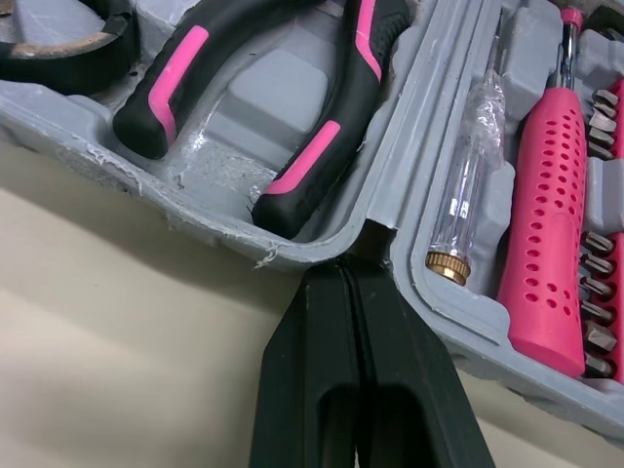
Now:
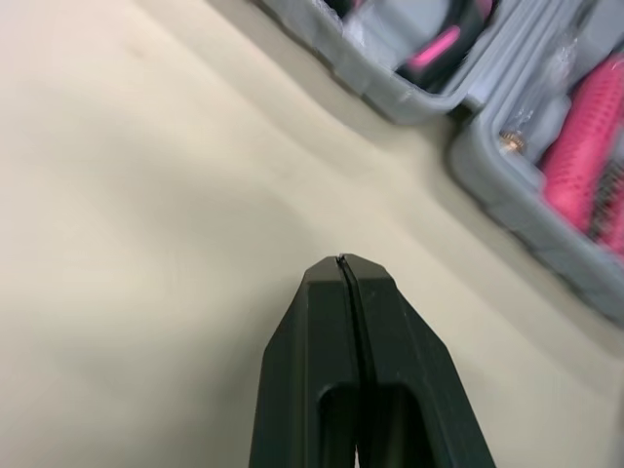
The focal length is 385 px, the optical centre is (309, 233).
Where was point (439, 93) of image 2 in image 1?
[327, 219]
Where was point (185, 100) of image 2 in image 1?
out of view
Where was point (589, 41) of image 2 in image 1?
[515, 83]
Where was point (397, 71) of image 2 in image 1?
[256, 208]
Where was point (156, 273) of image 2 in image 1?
out of view
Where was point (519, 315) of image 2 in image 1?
out of view
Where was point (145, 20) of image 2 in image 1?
out of view
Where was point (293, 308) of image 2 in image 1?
on the gripper
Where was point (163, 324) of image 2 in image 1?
out of view
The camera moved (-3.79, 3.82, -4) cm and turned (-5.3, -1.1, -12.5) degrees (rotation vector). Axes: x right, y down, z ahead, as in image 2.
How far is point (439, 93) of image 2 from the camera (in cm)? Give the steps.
In image 1: (327, 219)
Lens distortion: small
Without the rotation = (327, 219) rotated by (5.3, 1.1, 12.5) degrees = (341, 188)
Shift in x = 341 - 439 = -98 px
Pixels from centre = 341 - 309 = 32 px
Depth = (focal length * move right - pixels from centre * move ahead) / shift = (385 * (-3.79) - 32 * (-4)) / (-98) = (-1459.15 - (-128)) / (-98) = -1331.15 / (-98) = 13.6 cm
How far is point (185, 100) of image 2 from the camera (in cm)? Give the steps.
In image 1: out of view, so can't triangulate
Depth by eye ~ 11.8 cm
